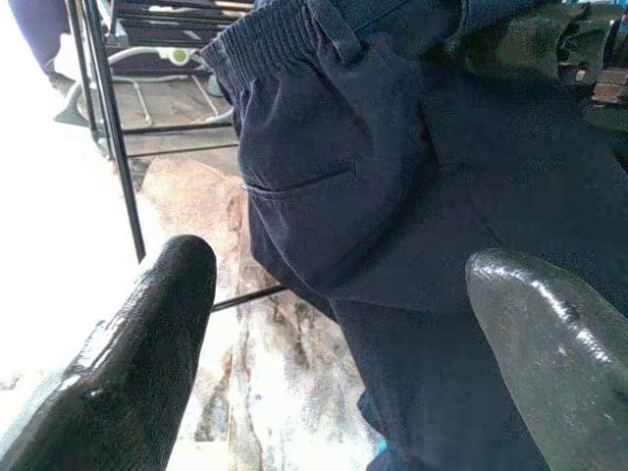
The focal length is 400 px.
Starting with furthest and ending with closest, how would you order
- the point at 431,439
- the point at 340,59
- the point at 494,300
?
the point at 431,439 → the point at 340,59 → the point at 494,300

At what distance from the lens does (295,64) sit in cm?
20.2

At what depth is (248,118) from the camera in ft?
0.728

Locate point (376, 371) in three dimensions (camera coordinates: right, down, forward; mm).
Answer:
(55, 120, 347)

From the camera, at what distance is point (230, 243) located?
1.004 metres

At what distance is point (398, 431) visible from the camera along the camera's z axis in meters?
0.354

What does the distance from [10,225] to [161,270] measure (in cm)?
107.4

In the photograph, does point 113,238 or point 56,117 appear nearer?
point 113,238

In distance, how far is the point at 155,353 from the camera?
0.211ft

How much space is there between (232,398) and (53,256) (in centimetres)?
52.0

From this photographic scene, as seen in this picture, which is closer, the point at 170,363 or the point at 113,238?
the point at 170,363

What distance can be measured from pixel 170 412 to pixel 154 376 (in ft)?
0.034

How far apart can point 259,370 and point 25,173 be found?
817 mm

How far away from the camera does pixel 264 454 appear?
682 millimetres

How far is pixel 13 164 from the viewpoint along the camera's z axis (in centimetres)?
104.2

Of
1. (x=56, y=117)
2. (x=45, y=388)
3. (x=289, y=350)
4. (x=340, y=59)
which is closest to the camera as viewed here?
(x=45, y=388)

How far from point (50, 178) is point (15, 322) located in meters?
0.441

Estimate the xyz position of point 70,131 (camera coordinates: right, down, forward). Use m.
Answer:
(-0.738, -0.313, 1.183)

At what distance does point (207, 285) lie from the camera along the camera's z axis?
0.302ft

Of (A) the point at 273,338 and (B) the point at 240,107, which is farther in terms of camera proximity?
(A) the point at 273,338

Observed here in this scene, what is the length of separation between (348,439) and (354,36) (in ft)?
2.373

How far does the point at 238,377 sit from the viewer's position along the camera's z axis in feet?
2.534

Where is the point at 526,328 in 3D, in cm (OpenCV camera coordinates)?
(4.1, 1.8, 7.5)
